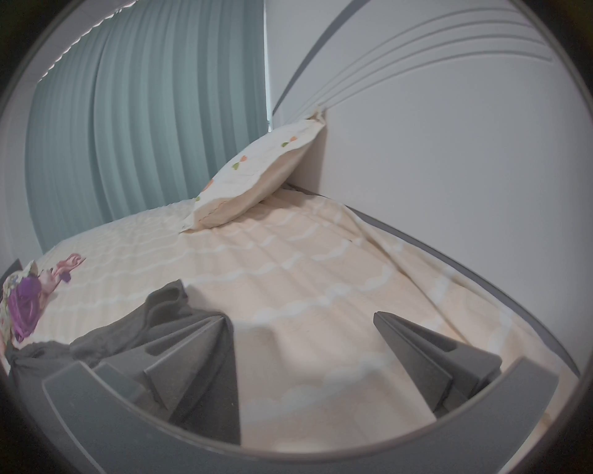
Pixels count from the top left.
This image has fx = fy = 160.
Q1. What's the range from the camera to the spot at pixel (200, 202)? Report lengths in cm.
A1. From the lens, the spot at pixel (200, 202) is about 33.8 centimeters away.

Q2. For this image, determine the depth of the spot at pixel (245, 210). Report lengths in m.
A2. The z-distance from the camera to the spot at pixel (245, 210) is 0.386 meters.

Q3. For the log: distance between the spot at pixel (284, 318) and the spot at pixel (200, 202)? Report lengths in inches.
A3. In the real scene, the spot at pixel (284, 318) and the spot at pixel (200, 202) are separated by 13.0 inches, point to point.

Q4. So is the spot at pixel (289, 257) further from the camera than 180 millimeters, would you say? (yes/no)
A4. yes

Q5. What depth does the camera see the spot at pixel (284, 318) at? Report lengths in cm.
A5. From the lens, the spot at pixel (284, 318) is about 13.7 centimeters away.

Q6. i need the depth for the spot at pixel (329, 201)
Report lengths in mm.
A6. The spot at pixel (329, 201) sits 368 millimeters from the camera.

